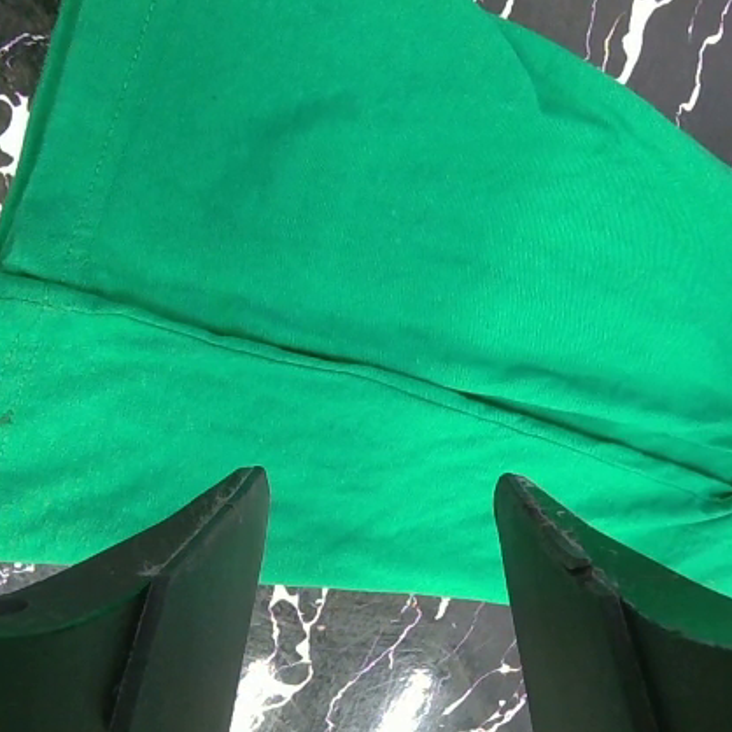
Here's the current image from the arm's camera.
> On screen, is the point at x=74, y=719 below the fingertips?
Yes.
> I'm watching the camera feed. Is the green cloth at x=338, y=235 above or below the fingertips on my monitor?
The green cloth at x=338, y=235 appears above the fingertips in the image.
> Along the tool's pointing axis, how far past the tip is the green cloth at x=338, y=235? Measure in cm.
Around 10.0 cm forward.
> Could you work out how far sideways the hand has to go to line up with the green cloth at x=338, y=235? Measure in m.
It comes to 0.015 m left.
